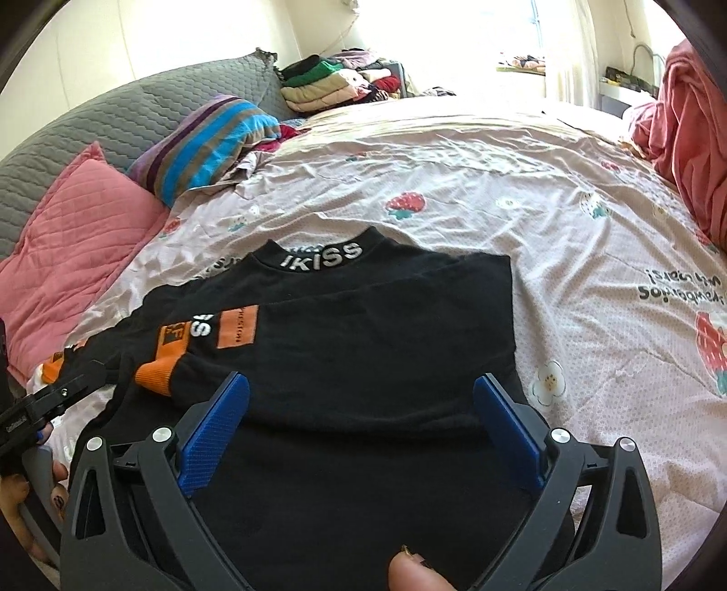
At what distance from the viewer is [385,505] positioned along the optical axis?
124 mm

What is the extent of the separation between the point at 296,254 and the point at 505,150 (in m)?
0.461

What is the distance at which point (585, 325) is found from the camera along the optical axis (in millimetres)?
180

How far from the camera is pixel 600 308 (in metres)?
0.184

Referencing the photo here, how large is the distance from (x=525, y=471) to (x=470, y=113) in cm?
110.4

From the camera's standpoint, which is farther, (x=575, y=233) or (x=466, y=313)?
(x=575, y=233)

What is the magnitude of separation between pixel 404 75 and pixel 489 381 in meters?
2.664

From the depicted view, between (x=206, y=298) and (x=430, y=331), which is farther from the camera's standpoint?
(x=206, y=298)

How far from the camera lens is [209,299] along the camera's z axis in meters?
0.296

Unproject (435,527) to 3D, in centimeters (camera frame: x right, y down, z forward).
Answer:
(4.0, 12.1, 10.7)

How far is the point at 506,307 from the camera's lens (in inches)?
7.89

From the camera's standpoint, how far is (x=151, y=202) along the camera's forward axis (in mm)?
602

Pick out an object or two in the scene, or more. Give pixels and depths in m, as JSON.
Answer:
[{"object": "bedsheet", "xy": [591, 273], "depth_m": 0.212}, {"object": "sweatshirt", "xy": [364, 364], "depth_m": 0.202}]

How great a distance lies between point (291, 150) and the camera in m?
0.804

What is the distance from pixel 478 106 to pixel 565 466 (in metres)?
1.319

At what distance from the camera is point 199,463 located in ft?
0.212

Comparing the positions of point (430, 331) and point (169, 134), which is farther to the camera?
point (169, 134)

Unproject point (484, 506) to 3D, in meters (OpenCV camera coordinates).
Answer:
(0.067, 0.113, 0.110)
